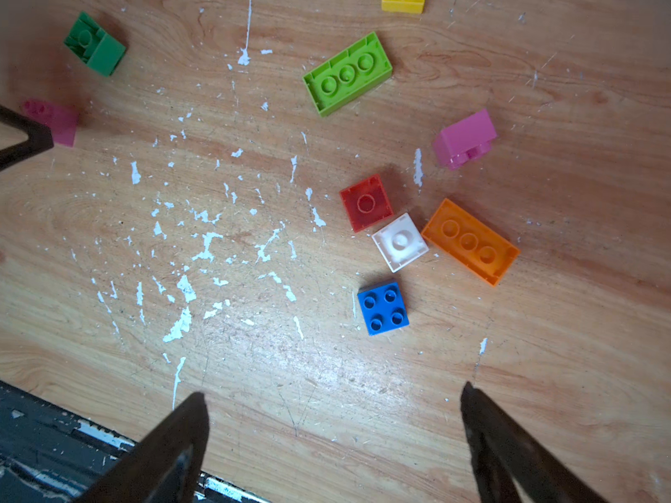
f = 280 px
From the hand's current position, the blue brick at [381, 302] is to the right.
The displacement from the fingertips to the pink brick at [462, 140] in the end-effector frame is 85 millimetres right, 62 millimetres up and 138 millimetres forward.
Ignoring sideways offset, the blue brick at [381, 302] is ahead of the fingertips along the gripper's pointing direction by 111 millimetres.
Measured against the claw, the orange brick at [454, 229] lies right.
The approach-axis offset between the TCP and the orange brick at [454, 229] is 134 millimetres.
